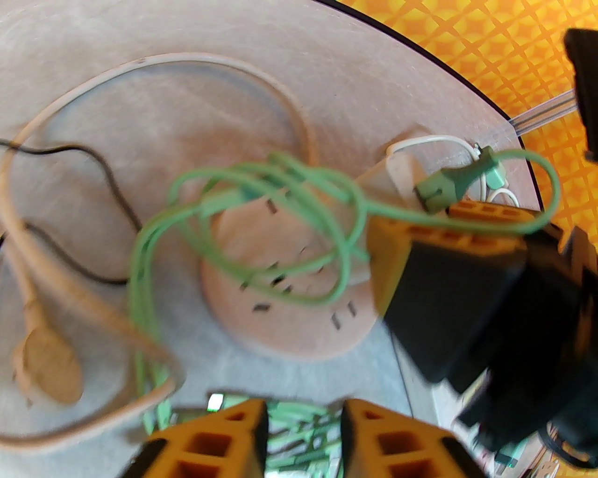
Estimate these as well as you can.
Judging by depth only, is pixel [501, 419] nearer to the viewer than pixel [424, 154]? True or false?
true
please estimate depth for pixel [59, 200]
That's 12.8 cm.
Less than 5 cm from the camera: is that where pixel [122, 431] is? True or false?
false
pixel [450, 281] further than 12 cm from cam
True or false?
false
Farther one, pixel [380, 123] or pixel [398, 178]?
Pixel [380, 123] is further.
distance pixel [380, 123] and pixel [398, 178]
That's roughly 17.4 cm.
Distance, pixel [450, 281] to pixel [501, 419]?
Somewhere around 5.0 cm.
